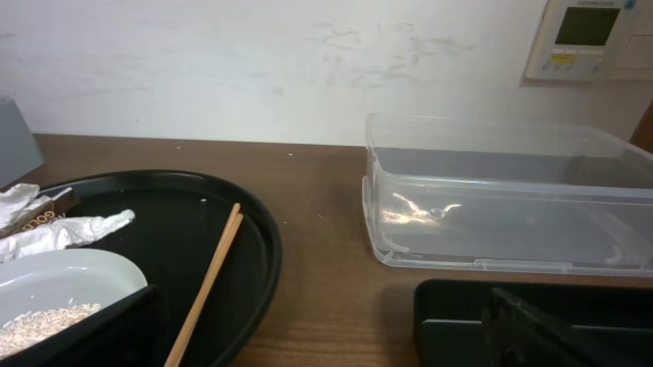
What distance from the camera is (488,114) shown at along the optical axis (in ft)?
1.933

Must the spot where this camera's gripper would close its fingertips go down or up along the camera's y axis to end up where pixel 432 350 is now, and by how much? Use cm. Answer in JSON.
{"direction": "down", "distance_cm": 9.8}

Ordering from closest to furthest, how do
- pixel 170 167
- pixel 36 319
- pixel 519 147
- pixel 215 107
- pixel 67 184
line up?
pixel 36 319
pixel 67 184
pixel 519 147
pixel 170 167
pixel 215 107

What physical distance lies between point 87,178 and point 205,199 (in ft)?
0.518

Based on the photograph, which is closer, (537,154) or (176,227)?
(176,227)

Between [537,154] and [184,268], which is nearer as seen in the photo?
[184,268]

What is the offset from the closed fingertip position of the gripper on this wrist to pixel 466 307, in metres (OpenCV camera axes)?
(0.122, 0.071, 0.184)

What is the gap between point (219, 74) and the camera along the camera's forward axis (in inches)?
22.23

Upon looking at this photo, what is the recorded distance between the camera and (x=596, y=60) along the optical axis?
0.540 metres

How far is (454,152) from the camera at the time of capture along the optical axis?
0.481 m

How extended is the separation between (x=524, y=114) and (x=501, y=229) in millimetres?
360

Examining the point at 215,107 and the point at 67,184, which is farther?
the point at 215,107

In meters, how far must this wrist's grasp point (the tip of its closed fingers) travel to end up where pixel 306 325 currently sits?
0.206

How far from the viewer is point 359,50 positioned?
21.34 inches

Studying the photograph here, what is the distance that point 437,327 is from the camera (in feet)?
0.911

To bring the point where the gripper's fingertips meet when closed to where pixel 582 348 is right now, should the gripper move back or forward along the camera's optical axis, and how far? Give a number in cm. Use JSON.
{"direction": "back", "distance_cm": 3.4}

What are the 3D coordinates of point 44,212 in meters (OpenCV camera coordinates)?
(-0.307, 0.033, 0.360)

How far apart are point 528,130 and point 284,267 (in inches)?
15.12

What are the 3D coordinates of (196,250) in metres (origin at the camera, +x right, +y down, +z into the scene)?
(-0.136, 0.073, 0.354)

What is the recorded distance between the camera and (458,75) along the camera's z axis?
55.8 cm

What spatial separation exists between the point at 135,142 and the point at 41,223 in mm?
292

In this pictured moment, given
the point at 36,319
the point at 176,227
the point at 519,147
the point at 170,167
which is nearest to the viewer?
the point at 36,319

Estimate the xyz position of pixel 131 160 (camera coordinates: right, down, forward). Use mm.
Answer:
(-315, -36, 540)

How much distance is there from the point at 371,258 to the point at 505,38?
1.414 feet

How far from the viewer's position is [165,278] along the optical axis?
12.45 inches

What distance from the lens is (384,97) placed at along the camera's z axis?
0.579 meters

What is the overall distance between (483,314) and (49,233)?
0.412 m
